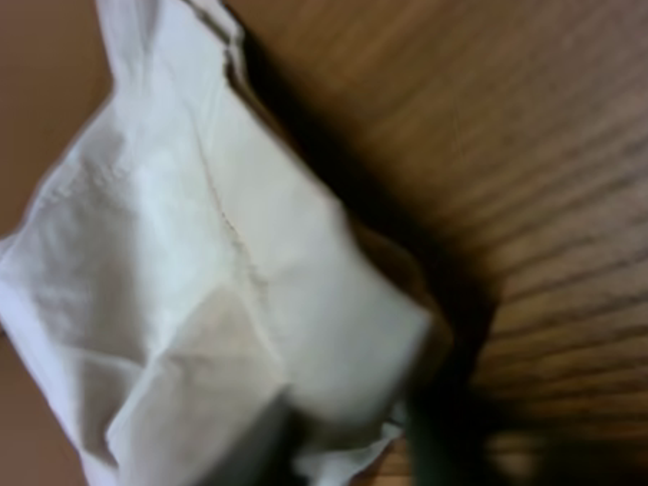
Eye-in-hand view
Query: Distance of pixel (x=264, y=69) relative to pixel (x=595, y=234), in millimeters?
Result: I'd say 108 millimeters.
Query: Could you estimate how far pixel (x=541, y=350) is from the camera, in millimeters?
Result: That's 79 millimeters.
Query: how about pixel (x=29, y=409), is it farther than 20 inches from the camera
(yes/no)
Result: Yes
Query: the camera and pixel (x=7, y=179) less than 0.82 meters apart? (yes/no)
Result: Yes
